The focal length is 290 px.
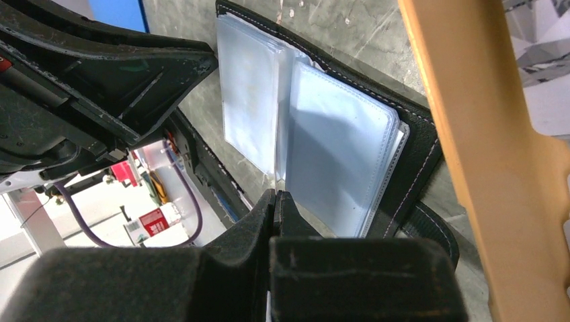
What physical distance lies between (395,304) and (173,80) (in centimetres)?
21.5

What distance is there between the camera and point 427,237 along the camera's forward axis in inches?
5.04

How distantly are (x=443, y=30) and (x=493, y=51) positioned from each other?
0.058ft

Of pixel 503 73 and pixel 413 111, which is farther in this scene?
pixel 413 111

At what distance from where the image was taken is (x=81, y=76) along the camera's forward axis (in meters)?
0.175

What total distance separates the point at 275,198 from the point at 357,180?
0.134 ft

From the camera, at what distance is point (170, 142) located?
428 millimetres

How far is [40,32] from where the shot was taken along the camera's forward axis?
0.494 ft

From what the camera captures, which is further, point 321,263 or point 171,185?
point 171,185

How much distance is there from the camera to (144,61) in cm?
18.9

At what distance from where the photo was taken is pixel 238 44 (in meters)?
0.168

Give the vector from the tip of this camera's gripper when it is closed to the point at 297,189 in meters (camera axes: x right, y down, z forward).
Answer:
(0.010, 0.001, 0.044)

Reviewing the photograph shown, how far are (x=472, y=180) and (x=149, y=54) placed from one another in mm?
194

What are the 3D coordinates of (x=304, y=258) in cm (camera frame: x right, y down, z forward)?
(0.2, 1.1, 3.2)

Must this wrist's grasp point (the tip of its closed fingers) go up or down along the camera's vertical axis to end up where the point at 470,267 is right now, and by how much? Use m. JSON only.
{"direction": "down", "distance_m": 0.026}

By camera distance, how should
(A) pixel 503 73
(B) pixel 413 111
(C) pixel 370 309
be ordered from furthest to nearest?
(B) pixel 413 111
(A) pixel 503 73
(C) pixel 370 309

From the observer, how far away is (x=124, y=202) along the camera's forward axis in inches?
117.43

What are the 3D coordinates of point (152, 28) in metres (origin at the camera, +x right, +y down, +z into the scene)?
(-0.157, -0.150, 0.330)

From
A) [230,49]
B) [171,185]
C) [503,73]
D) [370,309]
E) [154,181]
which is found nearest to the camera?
[370,309]

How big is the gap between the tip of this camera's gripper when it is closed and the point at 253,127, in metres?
0.064

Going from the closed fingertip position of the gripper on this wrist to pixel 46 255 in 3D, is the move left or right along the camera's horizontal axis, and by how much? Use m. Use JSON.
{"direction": "left", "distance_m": 0.023}

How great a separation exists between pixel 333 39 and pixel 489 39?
0.241 feet

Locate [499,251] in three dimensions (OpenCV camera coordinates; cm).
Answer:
(4.7, 2.1, 6.5)

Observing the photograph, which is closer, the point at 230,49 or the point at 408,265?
the point at 408,265

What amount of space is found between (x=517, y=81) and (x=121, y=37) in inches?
8.40

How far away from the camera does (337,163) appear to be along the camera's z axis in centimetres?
14.7

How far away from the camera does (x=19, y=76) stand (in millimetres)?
153
